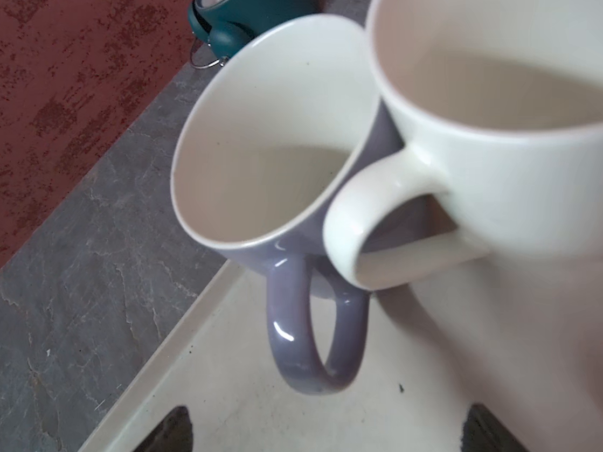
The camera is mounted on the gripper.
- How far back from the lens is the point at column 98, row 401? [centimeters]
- 24.9 cm.
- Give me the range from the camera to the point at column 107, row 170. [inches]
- 14.6 in.
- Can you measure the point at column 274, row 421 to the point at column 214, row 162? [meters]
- 0.116 m.
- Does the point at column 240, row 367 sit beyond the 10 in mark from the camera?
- No.
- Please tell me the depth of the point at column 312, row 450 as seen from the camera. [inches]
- 6.3 in.
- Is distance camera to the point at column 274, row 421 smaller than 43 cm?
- Yes.
